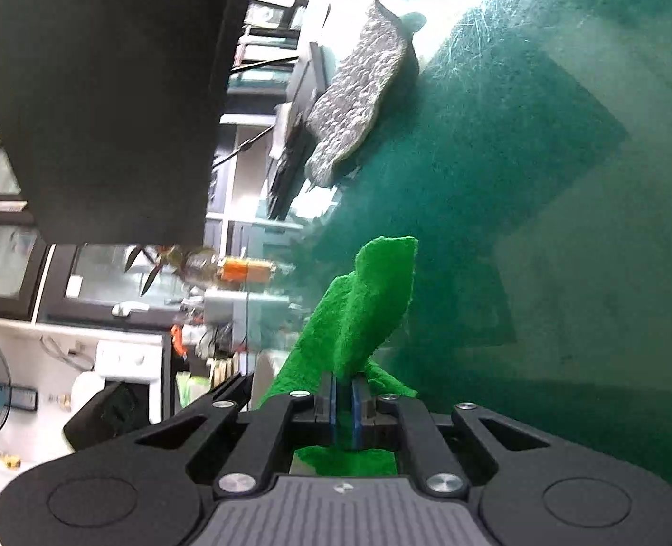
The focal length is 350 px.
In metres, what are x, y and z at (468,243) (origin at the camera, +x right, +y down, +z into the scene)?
(0.054, -0.012, 0.139)

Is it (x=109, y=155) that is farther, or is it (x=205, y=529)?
(x=109, y=155)

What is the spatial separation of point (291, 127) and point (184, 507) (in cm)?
44.5

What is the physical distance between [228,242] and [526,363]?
161.8 cm

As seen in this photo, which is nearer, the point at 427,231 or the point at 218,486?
the point at 218,486

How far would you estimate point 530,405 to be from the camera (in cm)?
9.8

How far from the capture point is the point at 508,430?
72 mm

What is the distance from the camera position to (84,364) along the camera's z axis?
1178 millimetres

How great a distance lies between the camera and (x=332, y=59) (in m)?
0.349

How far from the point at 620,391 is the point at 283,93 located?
531 millimetres

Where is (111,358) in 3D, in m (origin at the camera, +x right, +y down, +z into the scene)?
(-0.765, 0.277, 1.012)

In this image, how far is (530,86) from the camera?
107 mm

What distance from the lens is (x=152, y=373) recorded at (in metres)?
1.046

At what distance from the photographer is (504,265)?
11.9 centimetres

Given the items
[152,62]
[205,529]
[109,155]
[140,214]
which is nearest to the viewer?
[205,529]

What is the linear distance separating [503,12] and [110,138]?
45.4 cm

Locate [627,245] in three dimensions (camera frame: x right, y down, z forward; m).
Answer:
(0.080, -0.009, 0.073)

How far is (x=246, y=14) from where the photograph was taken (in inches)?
10.87

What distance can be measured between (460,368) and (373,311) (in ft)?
0.158

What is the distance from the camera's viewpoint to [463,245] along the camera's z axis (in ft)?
0.466

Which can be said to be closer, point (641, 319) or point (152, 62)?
point (641, 319)

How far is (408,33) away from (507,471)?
0.243m

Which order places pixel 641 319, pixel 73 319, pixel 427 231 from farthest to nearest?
pixel 73 319 > pixel 427 231 > pixel 641 319
